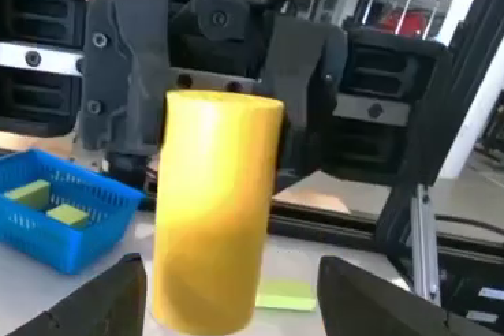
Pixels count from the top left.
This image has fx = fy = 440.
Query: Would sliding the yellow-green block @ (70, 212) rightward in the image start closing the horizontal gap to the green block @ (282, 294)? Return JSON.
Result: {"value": "yes"}
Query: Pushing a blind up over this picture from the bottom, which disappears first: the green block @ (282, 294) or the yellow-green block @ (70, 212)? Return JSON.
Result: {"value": "the green block"}
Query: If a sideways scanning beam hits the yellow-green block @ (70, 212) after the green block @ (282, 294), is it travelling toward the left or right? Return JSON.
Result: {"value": "left"}
